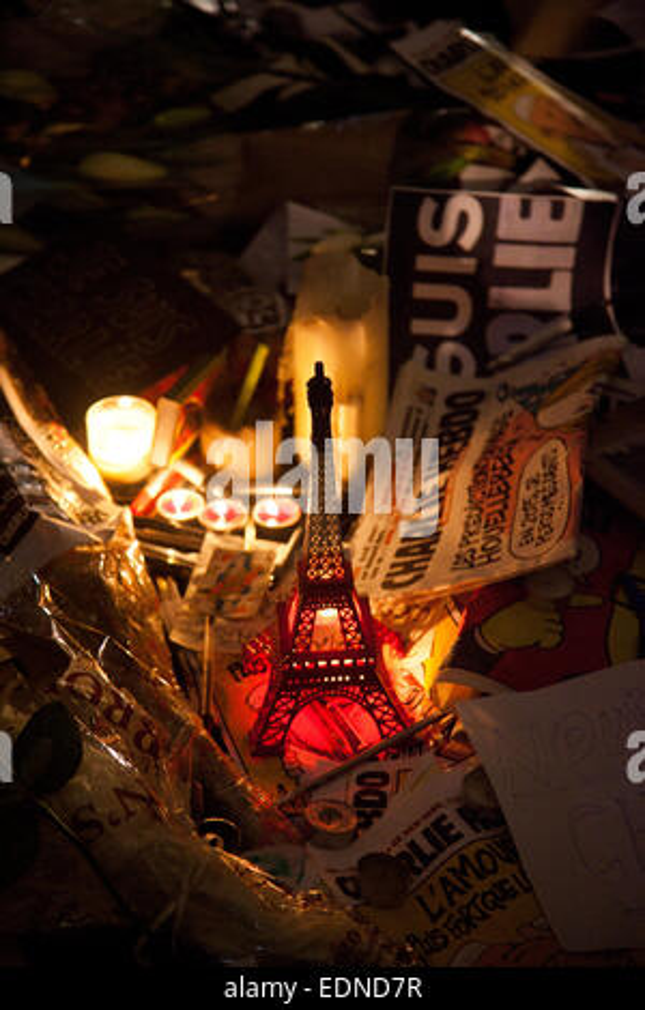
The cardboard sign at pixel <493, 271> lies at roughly 4.6 feet from the camera.
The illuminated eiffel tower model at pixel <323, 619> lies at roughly 3.9 feet from the camera.
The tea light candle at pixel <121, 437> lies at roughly 4.4 feet from the camera.
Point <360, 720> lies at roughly 3.8 feet from the camera.
